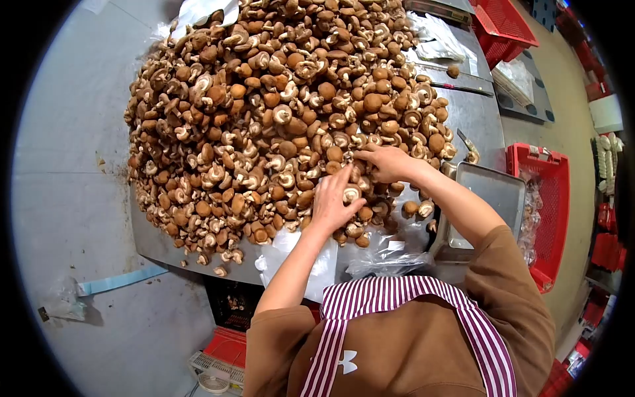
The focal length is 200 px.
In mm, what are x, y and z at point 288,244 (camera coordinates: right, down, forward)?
(-103, 141, 604)

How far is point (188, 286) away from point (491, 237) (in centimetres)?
176.0

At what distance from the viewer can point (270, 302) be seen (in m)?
0.350

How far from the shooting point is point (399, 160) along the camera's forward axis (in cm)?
40.3

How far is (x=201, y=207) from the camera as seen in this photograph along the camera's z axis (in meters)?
0.549

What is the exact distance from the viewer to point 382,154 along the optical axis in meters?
0.429

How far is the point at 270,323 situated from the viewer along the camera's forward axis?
1.001ft

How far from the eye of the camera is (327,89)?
51.0 cm

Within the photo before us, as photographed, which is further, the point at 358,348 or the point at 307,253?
the point at 307,253

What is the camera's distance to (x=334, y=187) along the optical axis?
46.5 centimetres

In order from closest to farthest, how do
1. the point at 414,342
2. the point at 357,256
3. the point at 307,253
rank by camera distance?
the point at 414,342 < the point at 307,253 < the point at 357,256

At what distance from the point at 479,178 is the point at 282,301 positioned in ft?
1.968

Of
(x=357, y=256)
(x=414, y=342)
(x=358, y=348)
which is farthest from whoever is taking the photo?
(x=357, y=256)

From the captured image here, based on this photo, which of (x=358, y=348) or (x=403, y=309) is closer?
(x=358, y=348)

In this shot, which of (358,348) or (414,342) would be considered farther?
(358,348)

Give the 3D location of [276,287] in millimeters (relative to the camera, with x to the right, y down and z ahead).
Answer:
(-91, 179, 373)

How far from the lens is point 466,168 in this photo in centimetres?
49.1

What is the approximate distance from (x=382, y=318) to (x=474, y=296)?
16.7cm

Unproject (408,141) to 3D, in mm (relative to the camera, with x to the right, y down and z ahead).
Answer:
(245, -163, 528)

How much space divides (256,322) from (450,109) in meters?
0.816

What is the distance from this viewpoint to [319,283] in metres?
0.575

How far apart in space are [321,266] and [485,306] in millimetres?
468

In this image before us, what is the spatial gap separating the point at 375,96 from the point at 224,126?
1.374 feet
